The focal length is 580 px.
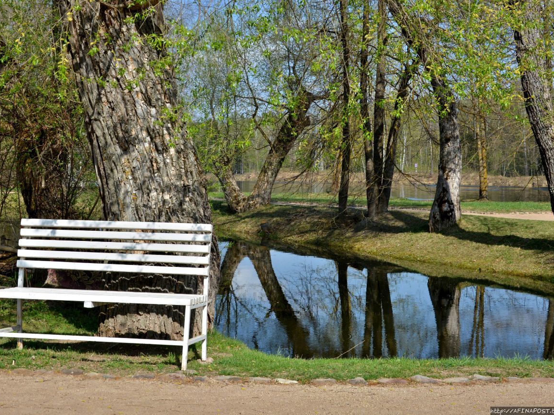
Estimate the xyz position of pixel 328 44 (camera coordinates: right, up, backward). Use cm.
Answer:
(66, 207, -743)

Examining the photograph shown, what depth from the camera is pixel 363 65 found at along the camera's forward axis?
407 inches

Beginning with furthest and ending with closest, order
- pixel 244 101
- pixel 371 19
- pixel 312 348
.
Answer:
pixel 244 101, pixel 371 19, pixel 312 348

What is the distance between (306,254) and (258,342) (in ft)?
31.6

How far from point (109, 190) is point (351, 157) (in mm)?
8258

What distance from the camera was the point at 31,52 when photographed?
25.7 ft

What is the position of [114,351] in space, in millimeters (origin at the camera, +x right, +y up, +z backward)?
(-1651, -1461, -5943)

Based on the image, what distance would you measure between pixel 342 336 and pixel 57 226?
4.39m

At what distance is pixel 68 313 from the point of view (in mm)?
7471

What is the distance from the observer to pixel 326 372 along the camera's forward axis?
5.26 metres

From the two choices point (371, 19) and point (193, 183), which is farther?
point (371, 19)

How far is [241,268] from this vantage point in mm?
15028

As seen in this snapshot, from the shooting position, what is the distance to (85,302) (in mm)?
5298

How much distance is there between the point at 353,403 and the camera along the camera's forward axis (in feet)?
14.6

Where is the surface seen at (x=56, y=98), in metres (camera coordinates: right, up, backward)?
(-2.88, 1.43, -7.64)

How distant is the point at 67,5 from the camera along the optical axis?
608 centimetres

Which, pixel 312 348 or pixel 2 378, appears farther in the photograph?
pixel 312 348

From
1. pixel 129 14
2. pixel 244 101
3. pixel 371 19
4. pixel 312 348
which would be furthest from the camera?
pixel 244 101

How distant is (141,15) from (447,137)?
1167cm

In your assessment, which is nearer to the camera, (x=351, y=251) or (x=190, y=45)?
(x=190, y=45)

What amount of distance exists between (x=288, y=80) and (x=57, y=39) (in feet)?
11.4

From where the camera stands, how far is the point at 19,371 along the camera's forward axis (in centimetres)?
503

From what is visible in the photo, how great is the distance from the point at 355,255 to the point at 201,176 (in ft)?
36.5
